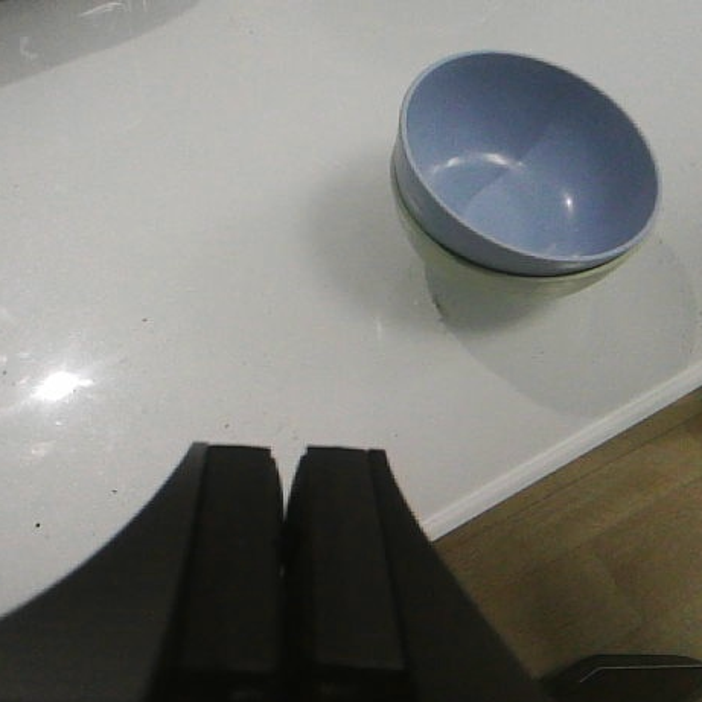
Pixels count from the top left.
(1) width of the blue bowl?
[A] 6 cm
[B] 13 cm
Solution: B
